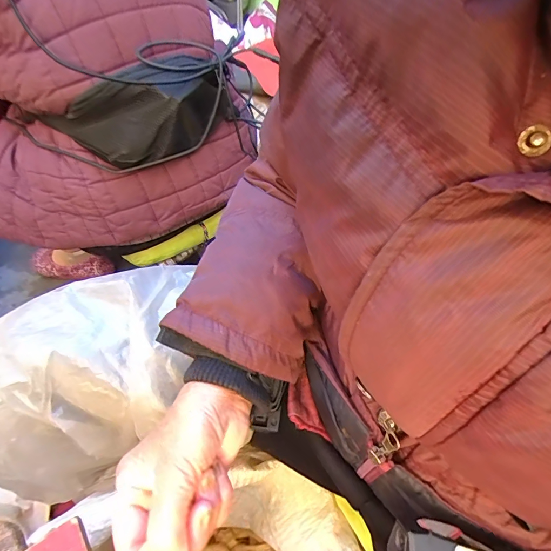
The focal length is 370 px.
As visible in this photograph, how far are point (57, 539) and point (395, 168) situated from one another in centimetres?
30.0

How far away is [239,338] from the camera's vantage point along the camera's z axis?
250mm

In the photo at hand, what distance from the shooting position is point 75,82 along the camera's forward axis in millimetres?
509

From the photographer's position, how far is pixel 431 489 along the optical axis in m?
0.22

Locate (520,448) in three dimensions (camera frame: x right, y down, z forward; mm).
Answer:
(76, 54, 113)

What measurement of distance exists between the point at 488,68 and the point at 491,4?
0.02m

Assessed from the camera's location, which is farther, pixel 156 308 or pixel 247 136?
pixel 247 136

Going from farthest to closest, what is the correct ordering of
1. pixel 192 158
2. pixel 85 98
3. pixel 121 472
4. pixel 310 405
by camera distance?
pixel 192 158 → pixel 85 98 → pixel 310 405 → pixel 121 472

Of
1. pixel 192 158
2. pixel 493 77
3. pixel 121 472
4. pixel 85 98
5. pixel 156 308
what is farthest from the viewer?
pixel 192 158

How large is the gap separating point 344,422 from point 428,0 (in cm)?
23.6

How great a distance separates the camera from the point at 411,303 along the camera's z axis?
12.4 centimetres

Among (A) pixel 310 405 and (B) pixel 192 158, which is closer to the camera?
(A) pixel 310 405

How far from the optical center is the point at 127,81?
0.49 meters

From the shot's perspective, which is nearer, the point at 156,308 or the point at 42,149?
the point at 156,308

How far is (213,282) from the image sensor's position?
26.0 cm

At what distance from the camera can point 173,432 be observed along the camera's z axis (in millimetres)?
224

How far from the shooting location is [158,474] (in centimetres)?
21.0

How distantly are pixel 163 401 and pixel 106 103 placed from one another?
43.9cm

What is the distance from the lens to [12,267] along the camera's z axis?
3.306 feet

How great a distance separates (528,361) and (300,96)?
12.6 cm

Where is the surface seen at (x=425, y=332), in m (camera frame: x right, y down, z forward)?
(0.050, 0.019, 0.123)

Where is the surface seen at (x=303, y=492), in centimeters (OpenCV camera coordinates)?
(2.9, 22.1, 37.3)

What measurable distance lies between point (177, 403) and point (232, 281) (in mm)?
88
